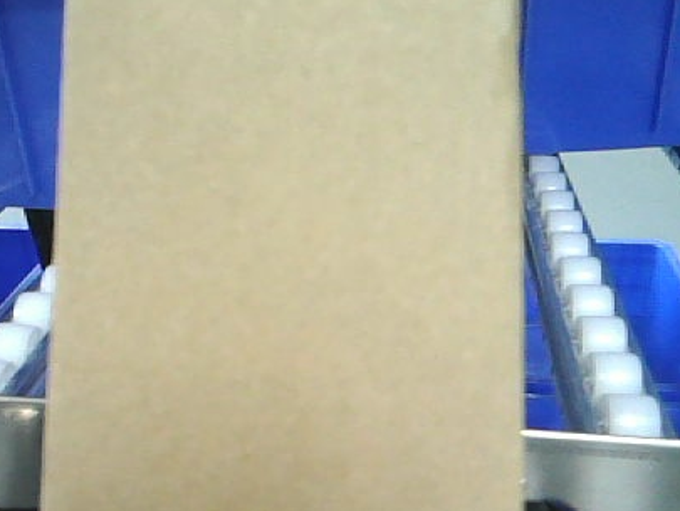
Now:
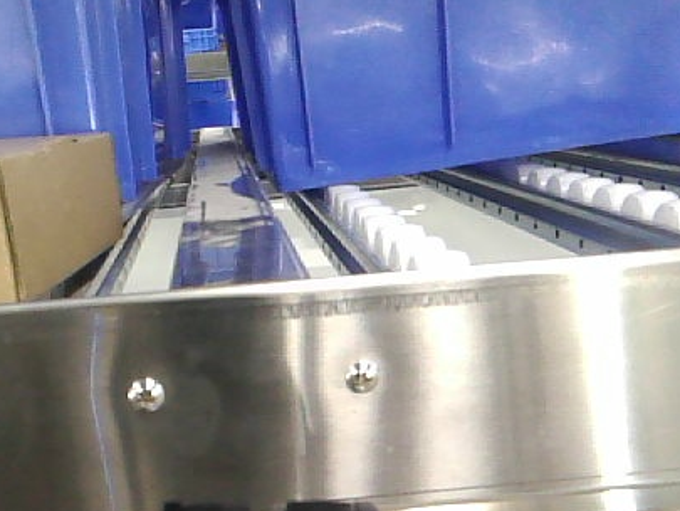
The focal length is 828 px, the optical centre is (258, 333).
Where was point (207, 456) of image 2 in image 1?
out of view
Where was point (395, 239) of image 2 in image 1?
[572, 283]
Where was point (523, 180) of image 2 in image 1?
out of view
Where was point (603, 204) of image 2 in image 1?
out of view
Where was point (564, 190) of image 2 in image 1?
out of view
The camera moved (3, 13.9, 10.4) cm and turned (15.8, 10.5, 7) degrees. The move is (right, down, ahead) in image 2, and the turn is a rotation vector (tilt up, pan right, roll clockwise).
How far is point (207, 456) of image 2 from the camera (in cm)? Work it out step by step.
Same point in image 1: out of view, so can't triangulate
Estimated depth ≈ 22.0 cm
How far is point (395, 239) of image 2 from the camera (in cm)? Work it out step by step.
Same point in image 1: (572, 283)
Lens distortion: small
With the camera's turn undone = (572, 283) rotated by (-15.8, -10.5, -7) degrees = (417, 483)
Parallax in y = 483 - 239 = 244 px
Pixels from centre = 483 - 333 = 150 px
Depth = (focal length * move down - pixels from centre * move ahead) / parallax = (828 * 13.9 - 150 * 10.4) / 244 = (11509.2 - 1560) / 244 = 9949.2 / 244 = 40.8 cm
